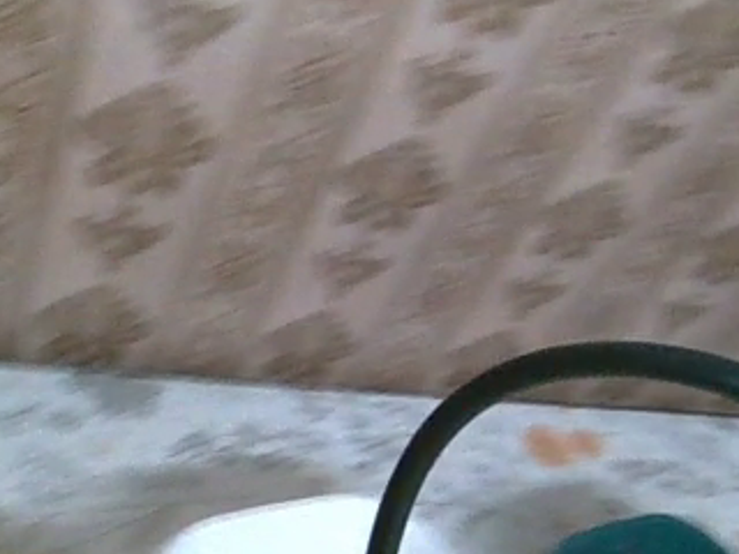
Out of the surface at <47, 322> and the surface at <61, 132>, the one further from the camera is the surface at <47, 322>.
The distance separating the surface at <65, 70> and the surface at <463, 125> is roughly 8.3 in.
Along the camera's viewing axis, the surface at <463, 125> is 19.8 in out.
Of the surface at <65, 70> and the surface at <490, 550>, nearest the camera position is the surface at <65, 70>.
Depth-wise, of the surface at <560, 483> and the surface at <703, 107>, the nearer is the surface at <703, 107>.
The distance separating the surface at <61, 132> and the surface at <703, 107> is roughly 14.3 in.
